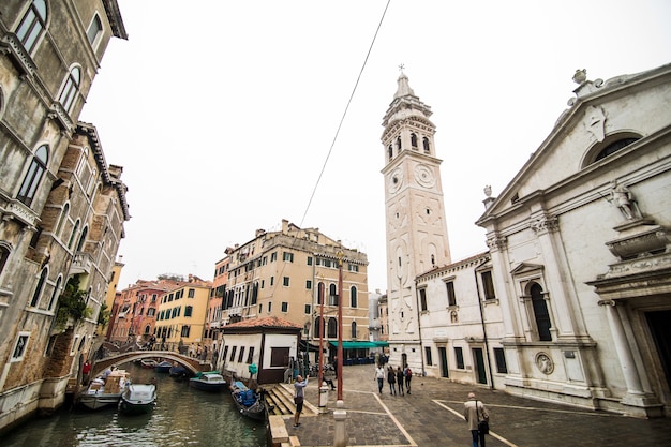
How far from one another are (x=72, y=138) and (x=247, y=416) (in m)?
15.8

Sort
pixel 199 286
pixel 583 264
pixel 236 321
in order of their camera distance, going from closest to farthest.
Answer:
1. pixel 583 264
2. pixel 236 321
3. pixel 199 286

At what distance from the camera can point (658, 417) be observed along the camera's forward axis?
32.2 feet

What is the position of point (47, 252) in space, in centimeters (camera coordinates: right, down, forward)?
(-1153, 116, 1250)

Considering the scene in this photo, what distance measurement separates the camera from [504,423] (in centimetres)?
995

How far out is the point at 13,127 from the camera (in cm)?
970

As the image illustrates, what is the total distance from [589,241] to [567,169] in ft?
11.0

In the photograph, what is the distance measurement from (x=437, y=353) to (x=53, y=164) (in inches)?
891

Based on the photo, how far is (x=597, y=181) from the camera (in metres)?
12.6

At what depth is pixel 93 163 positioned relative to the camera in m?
16.6

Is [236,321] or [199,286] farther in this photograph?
[199,286]

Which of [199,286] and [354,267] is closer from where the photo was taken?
[354,267]

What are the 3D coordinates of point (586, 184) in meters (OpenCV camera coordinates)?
(10.49, -1.61, 13.02)

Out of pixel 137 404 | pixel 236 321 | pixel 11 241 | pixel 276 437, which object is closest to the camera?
pixel 276 437

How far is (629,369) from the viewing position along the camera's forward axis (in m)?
10.4

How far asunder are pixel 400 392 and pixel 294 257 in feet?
58.7

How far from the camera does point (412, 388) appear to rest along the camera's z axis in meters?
17.1

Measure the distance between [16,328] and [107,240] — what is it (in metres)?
12.1

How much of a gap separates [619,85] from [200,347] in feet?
146

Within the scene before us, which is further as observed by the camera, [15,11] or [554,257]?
[554,257]

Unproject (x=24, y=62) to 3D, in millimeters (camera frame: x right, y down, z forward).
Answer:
(-9620, -4968, 9641)

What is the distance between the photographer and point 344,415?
7.81 metres

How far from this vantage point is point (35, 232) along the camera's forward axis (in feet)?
39.0
